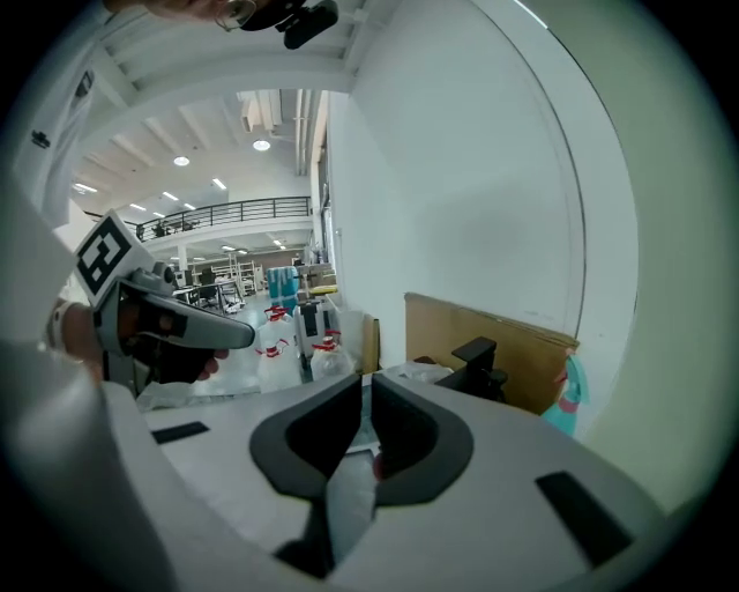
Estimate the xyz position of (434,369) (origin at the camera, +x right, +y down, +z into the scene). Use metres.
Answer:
(0.192, 0.231, 0.466)

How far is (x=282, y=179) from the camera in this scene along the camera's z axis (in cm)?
503.7

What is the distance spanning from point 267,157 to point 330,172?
474.9cm

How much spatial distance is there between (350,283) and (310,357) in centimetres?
80.0

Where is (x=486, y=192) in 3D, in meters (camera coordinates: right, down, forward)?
(0.289, -0.242, 0.346)

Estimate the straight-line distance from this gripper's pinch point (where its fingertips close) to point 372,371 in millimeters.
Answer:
1157

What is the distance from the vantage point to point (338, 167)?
167.4 centimetres

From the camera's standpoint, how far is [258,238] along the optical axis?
17.735 ft

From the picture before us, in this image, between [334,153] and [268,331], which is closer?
[268,331]

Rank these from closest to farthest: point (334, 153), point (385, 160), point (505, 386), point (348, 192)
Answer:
point (505, 386)
point (385, 160)
point (348, 192)
point (334, 153)

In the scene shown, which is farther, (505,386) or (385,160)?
(385,160)

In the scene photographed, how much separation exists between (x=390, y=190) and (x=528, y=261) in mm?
683

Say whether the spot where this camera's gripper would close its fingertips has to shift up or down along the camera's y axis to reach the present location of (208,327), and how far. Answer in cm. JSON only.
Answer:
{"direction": "up", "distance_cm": 1.9}

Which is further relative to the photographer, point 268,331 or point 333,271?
point 333,271

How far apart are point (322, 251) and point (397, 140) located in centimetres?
406.7

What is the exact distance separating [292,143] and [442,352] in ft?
23.058

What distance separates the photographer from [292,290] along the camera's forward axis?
92.84 inches

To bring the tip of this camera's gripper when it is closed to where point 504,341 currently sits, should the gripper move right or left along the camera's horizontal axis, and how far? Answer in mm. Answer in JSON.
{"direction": "right", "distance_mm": 308}

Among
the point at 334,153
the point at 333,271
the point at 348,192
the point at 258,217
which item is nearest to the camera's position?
the point at 348,192

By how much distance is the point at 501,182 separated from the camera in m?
0.303

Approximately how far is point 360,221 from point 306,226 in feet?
17.619

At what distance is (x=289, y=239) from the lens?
19.459 ft

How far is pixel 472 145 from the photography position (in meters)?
0.340

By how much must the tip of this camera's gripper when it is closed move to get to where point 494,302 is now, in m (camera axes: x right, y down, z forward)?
(0.316, -0.024, 0.267)

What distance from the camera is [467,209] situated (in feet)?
1.350

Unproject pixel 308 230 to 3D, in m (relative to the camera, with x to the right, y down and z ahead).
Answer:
(-2.177, -2.170, 5.914)

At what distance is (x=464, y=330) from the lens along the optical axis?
0.438 m
